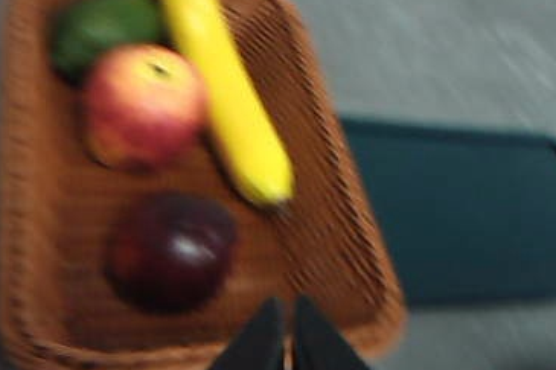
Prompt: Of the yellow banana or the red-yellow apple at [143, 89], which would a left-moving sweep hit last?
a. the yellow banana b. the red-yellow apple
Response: b

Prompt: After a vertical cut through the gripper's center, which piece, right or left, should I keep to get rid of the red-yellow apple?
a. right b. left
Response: a

